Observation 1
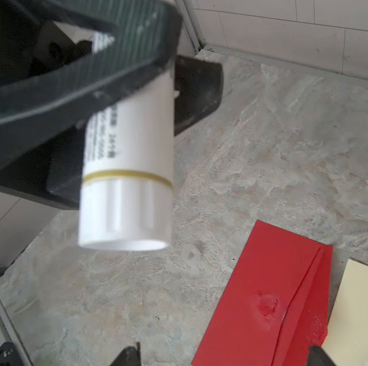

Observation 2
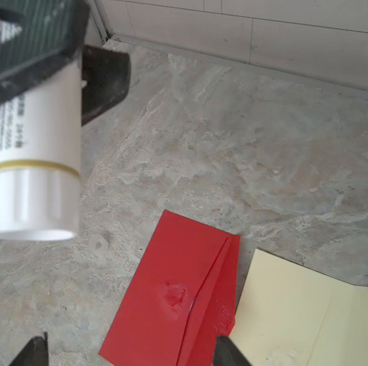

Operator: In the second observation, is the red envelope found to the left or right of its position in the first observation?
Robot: Left.
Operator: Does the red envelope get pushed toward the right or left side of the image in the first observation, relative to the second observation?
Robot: Right.
